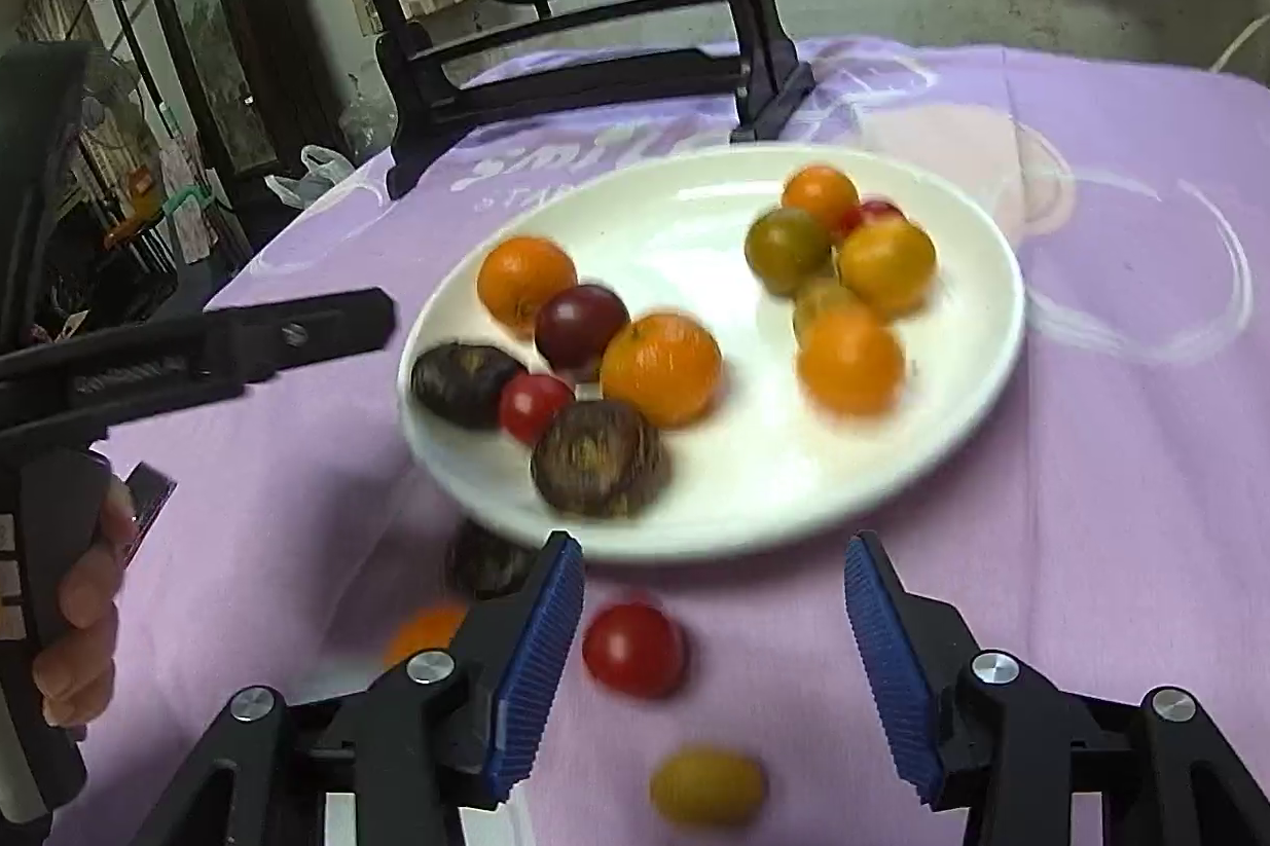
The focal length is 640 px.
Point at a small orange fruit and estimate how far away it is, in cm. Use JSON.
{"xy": [663, 365], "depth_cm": 21.4}
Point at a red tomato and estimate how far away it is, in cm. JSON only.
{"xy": [629, 648], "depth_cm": 16.1}
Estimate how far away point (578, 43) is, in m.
1.07
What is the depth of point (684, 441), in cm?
22.6
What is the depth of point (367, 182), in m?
0.54
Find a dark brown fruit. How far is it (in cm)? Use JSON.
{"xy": [601, 457], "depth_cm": 19.1}
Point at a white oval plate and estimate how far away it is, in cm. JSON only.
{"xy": [766, 472], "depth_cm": 21.0}
